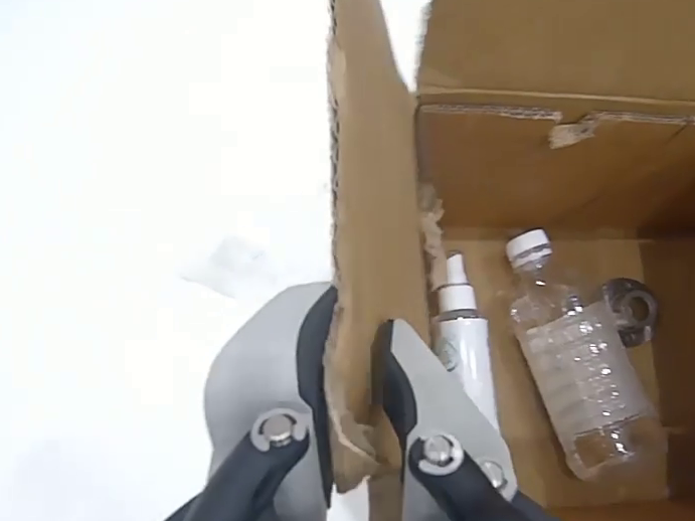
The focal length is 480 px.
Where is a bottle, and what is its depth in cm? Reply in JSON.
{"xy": [603, 417], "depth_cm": 32.2}
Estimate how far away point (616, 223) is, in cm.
38.8
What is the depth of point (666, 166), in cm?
29.7
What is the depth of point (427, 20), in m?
0.197
